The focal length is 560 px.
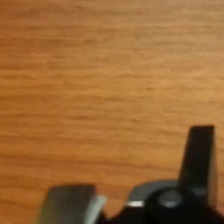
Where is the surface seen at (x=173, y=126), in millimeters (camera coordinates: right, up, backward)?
(25, -6, -229)

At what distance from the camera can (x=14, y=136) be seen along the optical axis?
253mm

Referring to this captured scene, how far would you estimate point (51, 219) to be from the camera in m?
0.115

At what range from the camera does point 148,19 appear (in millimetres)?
237

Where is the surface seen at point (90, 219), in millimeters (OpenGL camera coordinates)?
(-4, -21, -114)

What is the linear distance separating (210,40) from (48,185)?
8.8 centimetres

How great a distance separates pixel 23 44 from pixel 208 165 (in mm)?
142

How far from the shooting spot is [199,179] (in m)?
0.128

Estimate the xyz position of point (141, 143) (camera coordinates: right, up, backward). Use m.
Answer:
(0.012, -0.013, -0.233)

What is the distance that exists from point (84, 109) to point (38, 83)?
0.024m

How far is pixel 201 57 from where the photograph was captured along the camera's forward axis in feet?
0.747

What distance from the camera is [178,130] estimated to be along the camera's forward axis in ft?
0.748

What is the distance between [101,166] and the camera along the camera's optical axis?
0.780 feet

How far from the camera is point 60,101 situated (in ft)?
0.811

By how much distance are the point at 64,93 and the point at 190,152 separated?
0.376 ft

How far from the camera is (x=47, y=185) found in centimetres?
24.5
